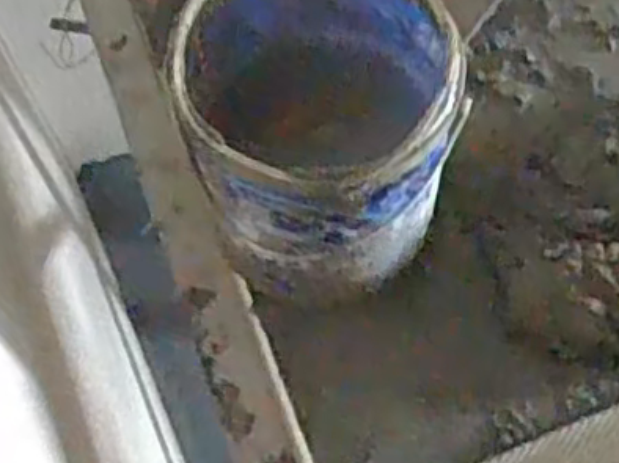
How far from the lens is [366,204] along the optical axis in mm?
549

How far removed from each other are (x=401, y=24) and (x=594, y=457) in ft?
1.018

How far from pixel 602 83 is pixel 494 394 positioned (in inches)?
11.10

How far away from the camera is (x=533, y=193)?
0.689 meters

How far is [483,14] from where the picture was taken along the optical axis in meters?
0.780

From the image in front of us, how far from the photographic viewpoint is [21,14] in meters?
1.356

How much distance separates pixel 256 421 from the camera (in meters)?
0.712

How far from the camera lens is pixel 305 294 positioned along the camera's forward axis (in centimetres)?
66.0

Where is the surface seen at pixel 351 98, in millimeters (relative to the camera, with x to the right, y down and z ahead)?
(30, -94, 657)

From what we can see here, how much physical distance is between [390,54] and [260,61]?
0.303ft

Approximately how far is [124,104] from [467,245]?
1.166ft

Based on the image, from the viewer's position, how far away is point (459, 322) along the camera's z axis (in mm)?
651

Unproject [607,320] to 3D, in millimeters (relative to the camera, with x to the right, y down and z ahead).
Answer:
(202, 61, 629)

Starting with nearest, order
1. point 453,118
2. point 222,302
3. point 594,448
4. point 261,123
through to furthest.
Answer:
1. point 453,118
2. point 594,448
3. point 261,123
4. point 222,302

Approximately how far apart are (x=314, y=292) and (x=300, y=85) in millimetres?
146

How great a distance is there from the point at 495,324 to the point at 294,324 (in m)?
0.140

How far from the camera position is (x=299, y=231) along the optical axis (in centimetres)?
57.1

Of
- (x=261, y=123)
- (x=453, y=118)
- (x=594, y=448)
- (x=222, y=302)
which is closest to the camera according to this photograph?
(x=453, y=118)

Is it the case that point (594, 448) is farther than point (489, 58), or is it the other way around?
point (489, 58)

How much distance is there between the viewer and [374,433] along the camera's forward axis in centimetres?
64.3

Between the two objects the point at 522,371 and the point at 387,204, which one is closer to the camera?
the point at 387,204

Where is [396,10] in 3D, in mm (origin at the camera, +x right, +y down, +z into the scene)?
(58, -146, 610)

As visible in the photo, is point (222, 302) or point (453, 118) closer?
point (453, 118)
